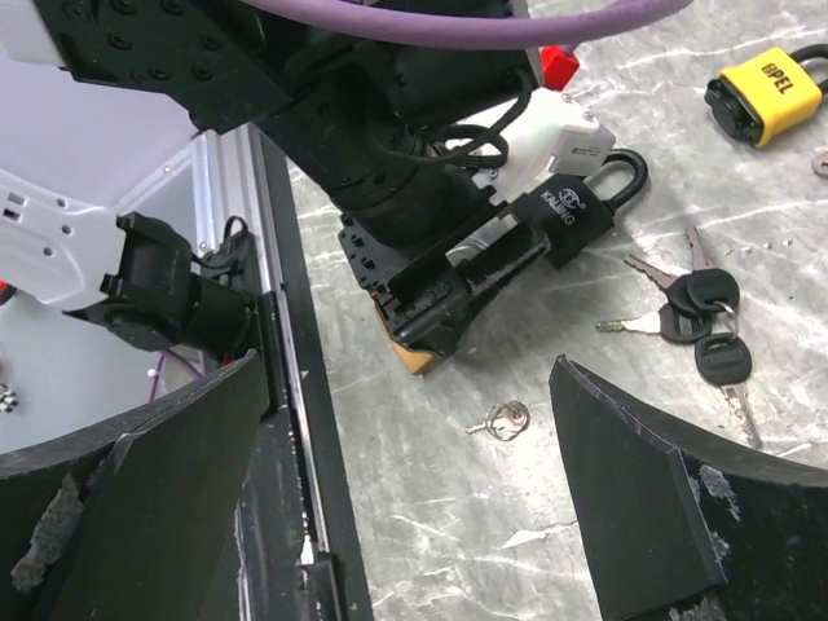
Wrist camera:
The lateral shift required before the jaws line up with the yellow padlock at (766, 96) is 7.9 in right.
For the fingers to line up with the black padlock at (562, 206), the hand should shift 3.7 in right.
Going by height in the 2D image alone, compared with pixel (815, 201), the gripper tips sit lower.
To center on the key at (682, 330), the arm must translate right.
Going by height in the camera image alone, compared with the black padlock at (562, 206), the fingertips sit lower.
